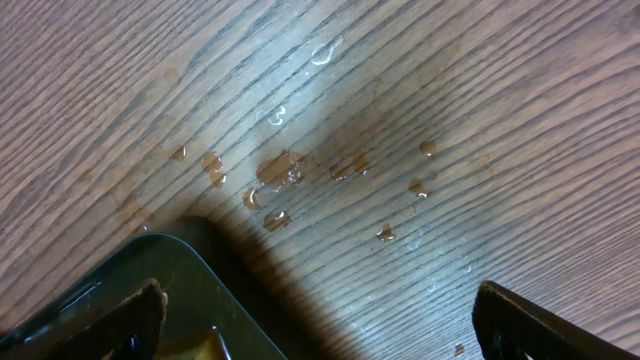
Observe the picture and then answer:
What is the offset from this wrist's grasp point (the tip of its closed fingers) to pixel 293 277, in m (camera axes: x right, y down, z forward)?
(-0.015, 0.029, 0.115)

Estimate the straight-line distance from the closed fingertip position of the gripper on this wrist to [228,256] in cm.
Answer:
11.0

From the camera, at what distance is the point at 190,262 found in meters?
0.207

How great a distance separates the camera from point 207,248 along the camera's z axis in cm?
17.1

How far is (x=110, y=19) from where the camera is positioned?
0.580 feet

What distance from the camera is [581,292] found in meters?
0.202

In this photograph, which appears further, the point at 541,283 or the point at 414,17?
the point at 541,283

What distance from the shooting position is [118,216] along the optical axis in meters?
0.205

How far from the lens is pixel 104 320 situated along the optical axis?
7.0 cm

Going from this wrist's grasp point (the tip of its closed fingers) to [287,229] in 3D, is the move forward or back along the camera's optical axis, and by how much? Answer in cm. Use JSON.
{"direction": "forward", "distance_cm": 10.7}

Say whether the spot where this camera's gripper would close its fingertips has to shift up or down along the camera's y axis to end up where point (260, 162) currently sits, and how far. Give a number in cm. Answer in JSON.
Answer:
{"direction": "up", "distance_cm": 4.4}

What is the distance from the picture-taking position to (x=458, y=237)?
0.646 feet

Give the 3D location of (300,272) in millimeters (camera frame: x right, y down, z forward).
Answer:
(-11, 60, 209)

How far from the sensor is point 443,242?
0.651 ft

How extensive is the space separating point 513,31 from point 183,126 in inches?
7.40

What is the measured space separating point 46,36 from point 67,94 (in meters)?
0.032

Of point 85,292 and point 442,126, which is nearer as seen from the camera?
point 442,126

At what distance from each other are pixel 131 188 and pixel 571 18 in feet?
0.866

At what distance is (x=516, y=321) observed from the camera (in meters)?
0.075

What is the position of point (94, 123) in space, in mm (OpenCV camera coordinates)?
(-133, -33, 192)

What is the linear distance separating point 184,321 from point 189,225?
0.081 metres

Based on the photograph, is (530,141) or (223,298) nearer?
(530,141)

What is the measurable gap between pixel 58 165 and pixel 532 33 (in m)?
0.283

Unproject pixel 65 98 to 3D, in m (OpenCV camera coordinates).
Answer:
(-0.148, -0.047, 0.189)
